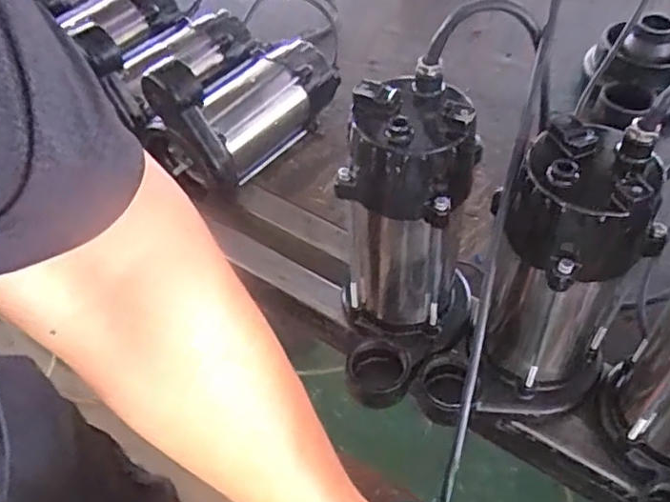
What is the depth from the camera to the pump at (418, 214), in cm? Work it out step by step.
Edges: (420, 63), (396, 404)
Real span across the line of sight ≈ 27.3 cm
Span in the image = √((420 − 396)² + (404 − 63)²) = 342 px
Focal length ≈ 610 px
Distance = focal length × real span ÷ span in the image = 610 × 27.3 ÷ 342 = 48.7 cm
